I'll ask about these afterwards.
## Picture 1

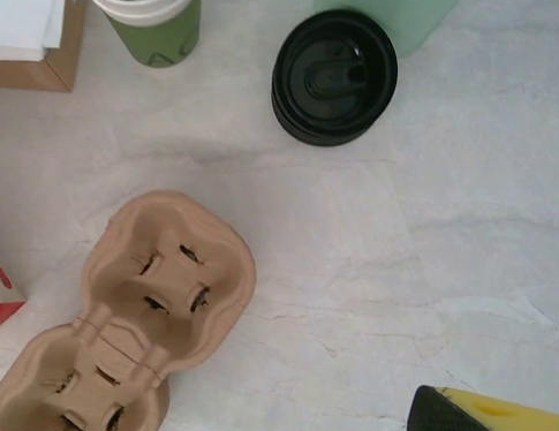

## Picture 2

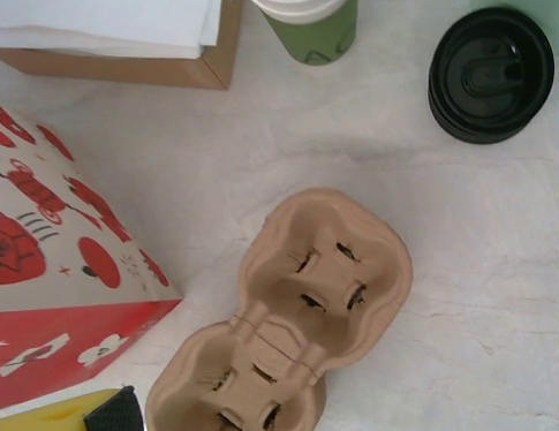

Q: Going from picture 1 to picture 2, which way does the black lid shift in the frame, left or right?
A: right
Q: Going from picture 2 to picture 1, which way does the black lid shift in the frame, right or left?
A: left
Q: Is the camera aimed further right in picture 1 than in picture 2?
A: yes
